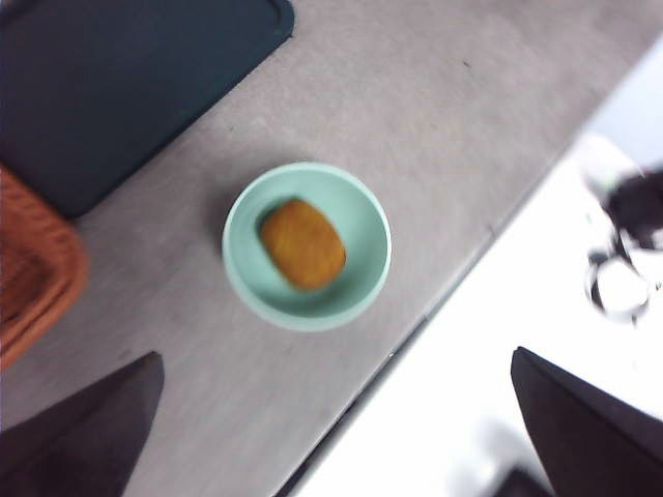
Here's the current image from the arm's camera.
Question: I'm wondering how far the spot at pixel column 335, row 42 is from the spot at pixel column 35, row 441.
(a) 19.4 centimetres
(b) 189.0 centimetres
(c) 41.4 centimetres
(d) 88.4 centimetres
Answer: (c) 41.4 centimetres

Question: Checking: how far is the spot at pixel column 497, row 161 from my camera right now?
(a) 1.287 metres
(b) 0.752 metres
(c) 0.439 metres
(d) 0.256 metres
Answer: (c) 0.439 metres

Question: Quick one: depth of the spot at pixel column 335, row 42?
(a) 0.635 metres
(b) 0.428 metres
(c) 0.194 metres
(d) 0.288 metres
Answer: (b) 0.428 metres

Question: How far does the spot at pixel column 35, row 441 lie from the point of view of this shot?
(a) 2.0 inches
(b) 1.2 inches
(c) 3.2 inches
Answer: (c) 3.2 inches

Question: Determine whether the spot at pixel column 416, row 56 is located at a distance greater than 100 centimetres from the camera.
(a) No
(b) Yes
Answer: (a) No

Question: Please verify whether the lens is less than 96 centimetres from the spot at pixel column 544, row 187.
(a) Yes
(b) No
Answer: (a) Yes

